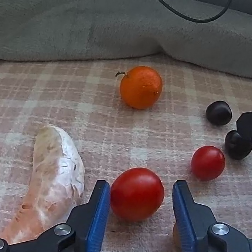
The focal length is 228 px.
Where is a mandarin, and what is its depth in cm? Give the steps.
Location: (141, 87)
Edges: (119, 94), (162, 80)
Span in pixels = √((162 - 119)² + (94 - 80)²) = 45 px
True span ≈ 3.7 cm
Distance from the camera = focal length · true span / span in pixels = 228 · 3.7 / 45 = 18.7 cm
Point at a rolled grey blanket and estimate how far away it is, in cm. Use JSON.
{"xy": [90, 26], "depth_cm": 21.1}
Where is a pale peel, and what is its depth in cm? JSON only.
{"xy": [53, 179], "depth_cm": 11.6}
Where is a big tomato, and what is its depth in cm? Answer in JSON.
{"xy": [138, 193], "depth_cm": 12.0}
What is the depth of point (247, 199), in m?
0.16
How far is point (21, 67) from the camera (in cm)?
20.5
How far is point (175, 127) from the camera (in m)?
0.19
